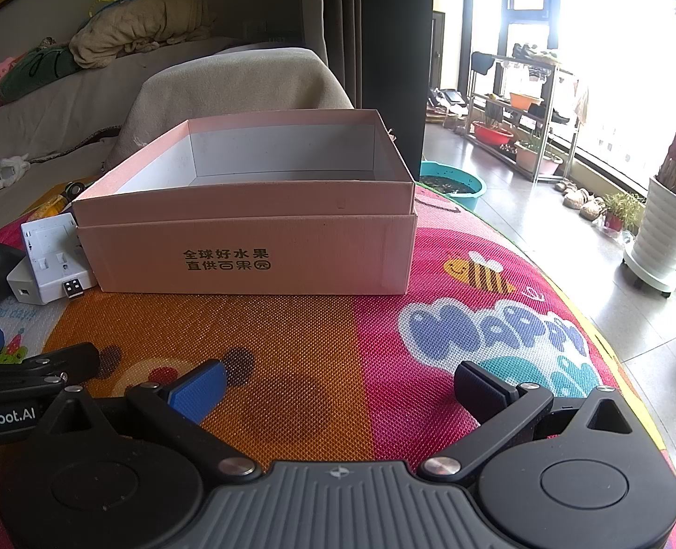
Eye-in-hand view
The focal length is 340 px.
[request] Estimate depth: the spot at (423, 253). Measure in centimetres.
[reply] I'd estimate 23.0 centimetres.
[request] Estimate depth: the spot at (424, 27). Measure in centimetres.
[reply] I'd estimate 80.0 centimetres.
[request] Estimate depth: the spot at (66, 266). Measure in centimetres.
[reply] I'd estimate 18.5 centimetres.
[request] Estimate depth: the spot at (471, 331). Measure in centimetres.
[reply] I'd estimate 17.2 centimetres.
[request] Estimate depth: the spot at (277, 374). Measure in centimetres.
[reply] I'd estimate 15.2 centimetres.
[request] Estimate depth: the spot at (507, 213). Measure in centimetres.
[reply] I'd estimate 151.0 centimetres.
